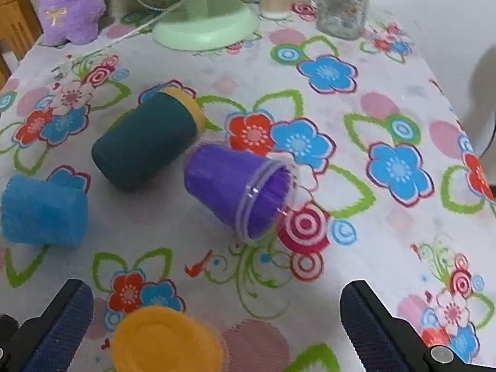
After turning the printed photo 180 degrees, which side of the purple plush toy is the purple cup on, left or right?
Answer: left
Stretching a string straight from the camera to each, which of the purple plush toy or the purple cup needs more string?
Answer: the purple plush toy
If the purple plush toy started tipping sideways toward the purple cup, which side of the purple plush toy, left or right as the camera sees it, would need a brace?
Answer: right
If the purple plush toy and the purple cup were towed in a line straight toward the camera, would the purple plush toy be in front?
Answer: no
